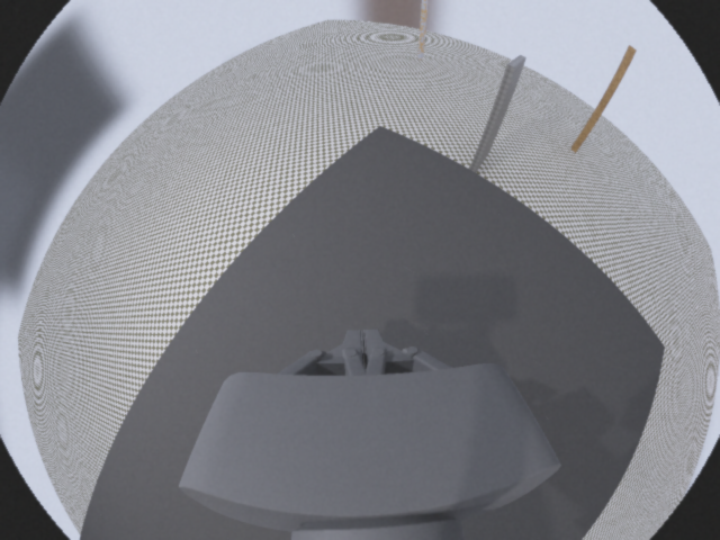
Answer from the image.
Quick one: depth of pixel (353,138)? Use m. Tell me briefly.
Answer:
The distance between the lens and pixel (353,138) is 1.47 metres.
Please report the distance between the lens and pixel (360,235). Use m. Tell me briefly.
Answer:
The image puts pixel (360,235) at a depth of 0.24 metres.
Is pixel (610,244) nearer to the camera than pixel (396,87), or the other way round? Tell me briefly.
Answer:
Depth-wise, of pixel (396,87) and pixel (610,244), the nearer is pixel (610,244).
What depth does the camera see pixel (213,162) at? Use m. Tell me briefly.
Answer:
The distance between the lens and pixel (213,162) is 1.51 metres.
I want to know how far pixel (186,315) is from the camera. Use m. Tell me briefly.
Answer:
The scene depth at pixel (186,315) is 1.08 metres.
